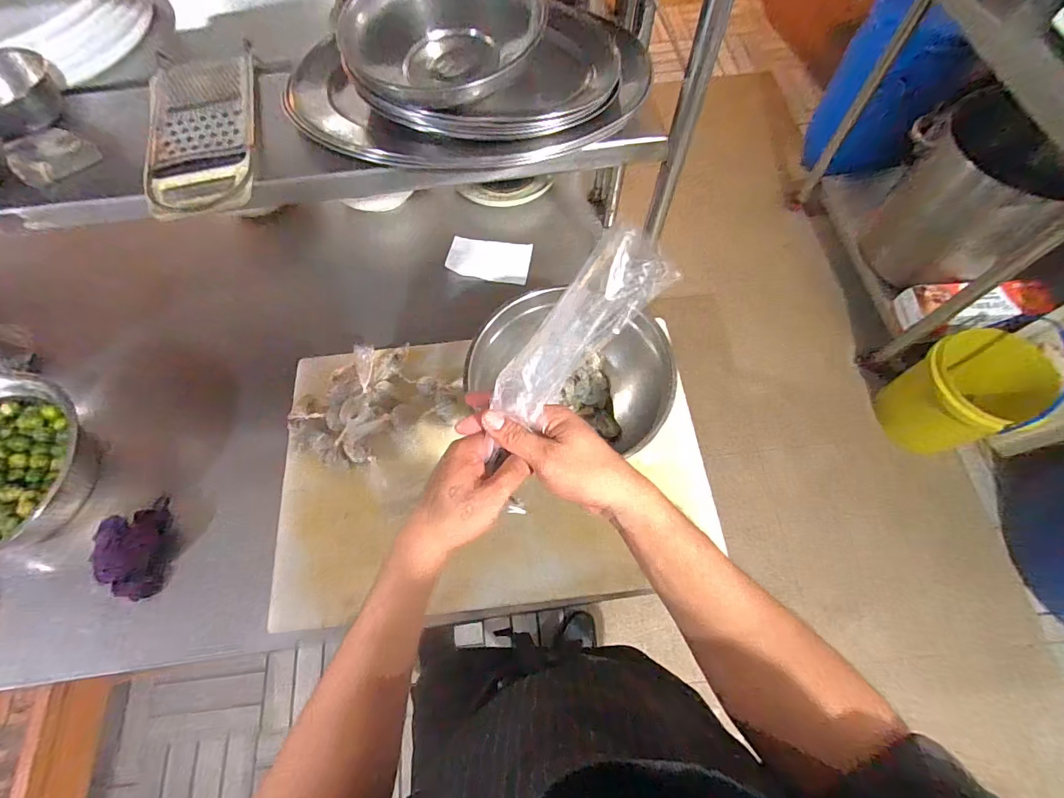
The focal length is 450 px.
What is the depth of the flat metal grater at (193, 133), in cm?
49.5
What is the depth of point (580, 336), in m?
0.342
